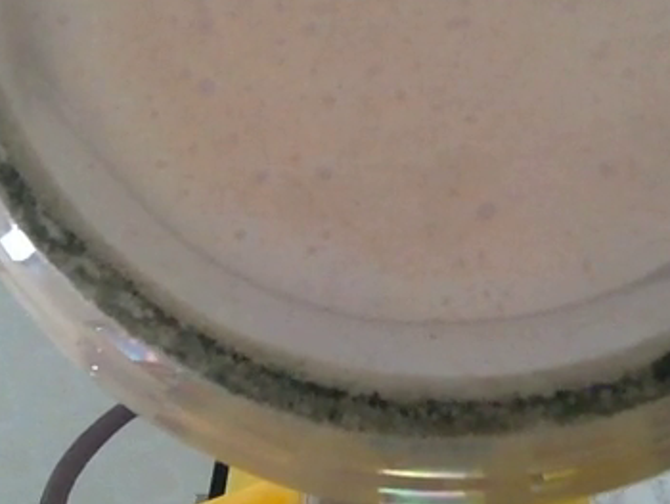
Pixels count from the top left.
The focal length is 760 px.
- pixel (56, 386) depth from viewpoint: 0.58 meters
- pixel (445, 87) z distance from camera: 0.06 meters
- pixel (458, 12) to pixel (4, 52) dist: 0.04 meters
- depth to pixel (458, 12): 0.06 meters
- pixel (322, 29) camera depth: 0.06 meters
